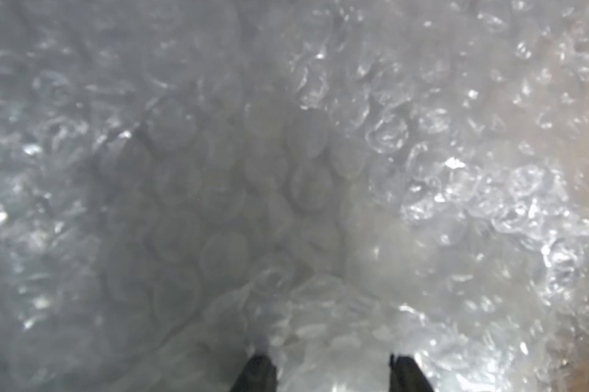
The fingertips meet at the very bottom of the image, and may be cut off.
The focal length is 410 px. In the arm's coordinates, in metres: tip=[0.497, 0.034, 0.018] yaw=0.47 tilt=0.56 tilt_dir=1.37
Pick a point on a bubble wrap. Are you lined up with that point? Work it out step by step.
Bubble wrap: pixel (205, 85)
Going straight down, the gripper lands at: (330, 382)
Offset right in the picture ≈ -0.028 m
Offset up in the picture ≈ 0.065 m
Picture right, in the arm's axes = (cos(yaw), sin(yaw)) = (cos(0.47), sin(0.47)) = (0.892, 0.453)
Picture up, in the arm's axes = (-sin(yaw), cos(yaw)) = (-0.453, 0.892)
Move = offset right · picture right + offset up · picture up = -0.028 · (0.892, 0.453) + 0.065 · (-0.453, 0.892) = (-0.054, 0.045) m
Target = tip + move = (0.497, 0.034) + (-0.054, 0.045) = (0.443, 0.079) m
Length of the move = √((-0.054)² + 0.045²) = 0.070 m
Lined up (within 0.02 m)? 0.070 ≥ 0.02, so no
